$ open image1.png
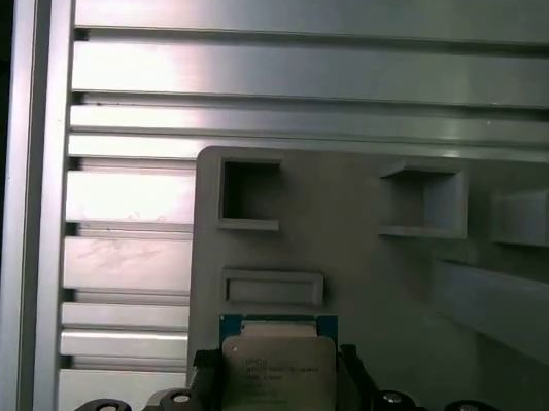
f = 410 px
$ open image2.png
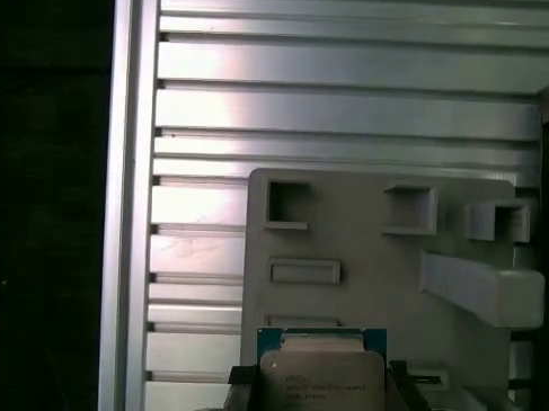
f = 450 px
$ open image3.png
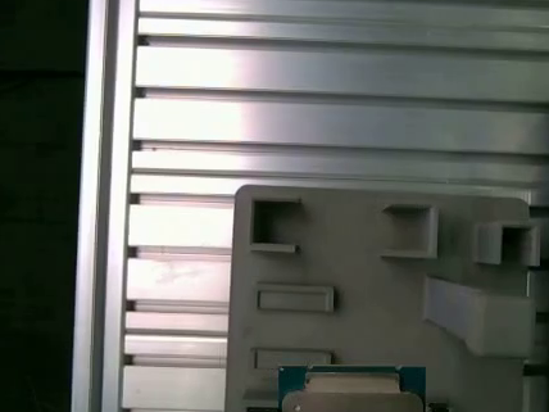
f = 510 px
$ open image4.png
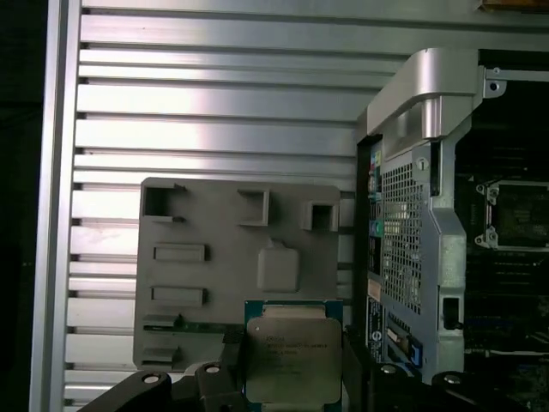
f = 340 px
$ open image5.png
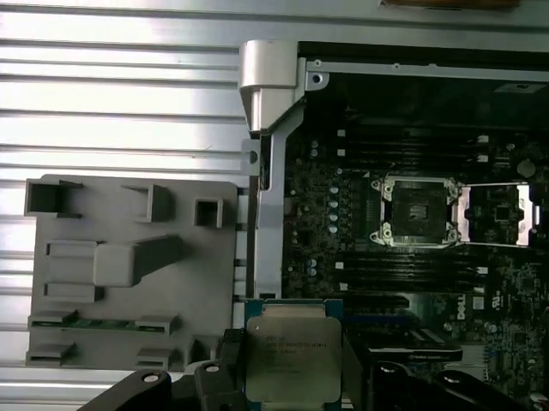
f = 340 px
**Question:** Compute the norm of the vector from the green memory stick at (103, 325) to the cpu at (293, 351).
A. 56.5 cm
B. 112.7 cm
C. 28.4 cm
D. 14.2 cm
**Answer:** C

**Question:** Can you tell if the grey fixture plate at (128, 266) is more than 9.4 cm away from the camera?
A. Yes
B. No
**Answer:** A

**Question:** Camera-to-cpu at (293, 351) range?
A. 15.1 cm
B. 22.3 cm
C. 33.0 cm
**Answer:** A

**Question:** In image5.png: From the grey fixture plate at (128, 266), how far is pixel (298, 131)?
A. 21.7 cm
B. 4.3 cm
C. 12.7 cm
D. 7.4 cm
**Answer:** A

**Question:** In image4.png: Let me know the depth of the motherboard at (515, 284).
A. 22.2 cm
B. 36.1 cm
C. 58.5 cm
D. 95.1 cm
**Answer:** B

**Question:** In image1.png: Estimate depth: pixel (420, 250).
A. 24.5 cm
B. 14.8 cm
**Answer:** A

